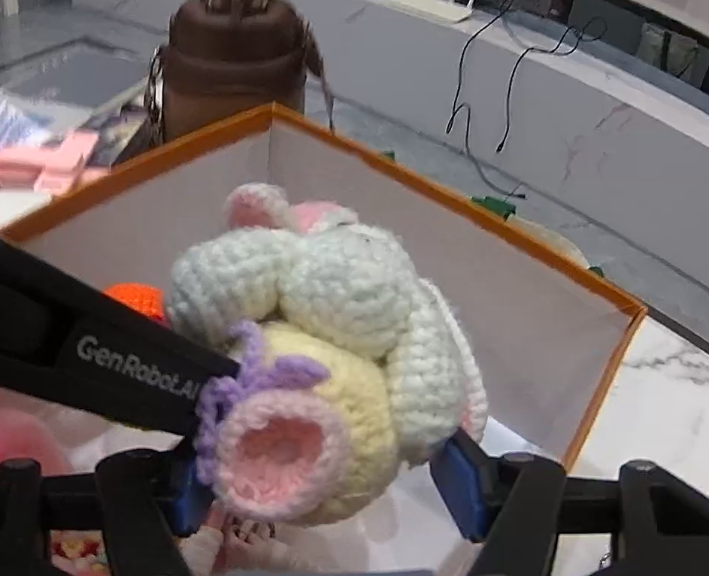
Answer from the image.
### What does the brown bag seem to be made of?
Leather or imitation leather

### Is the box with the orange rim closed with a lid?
No, the box is open at the top.

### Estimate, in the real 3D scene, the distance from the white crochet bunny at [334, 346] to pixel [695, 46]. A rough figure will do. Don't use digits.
One hundred forty-four centimetres

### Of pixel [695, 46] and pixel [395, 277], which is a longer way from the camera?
Pixel [695, 46]

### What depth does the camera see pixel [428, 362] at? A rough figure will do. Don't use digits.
Twelve centimetres

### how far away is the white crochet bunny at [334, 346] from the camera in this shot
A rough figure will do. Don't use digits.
Twelve centimetres

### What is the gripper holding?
It is holding a white, yellow and pink crocheted toy.

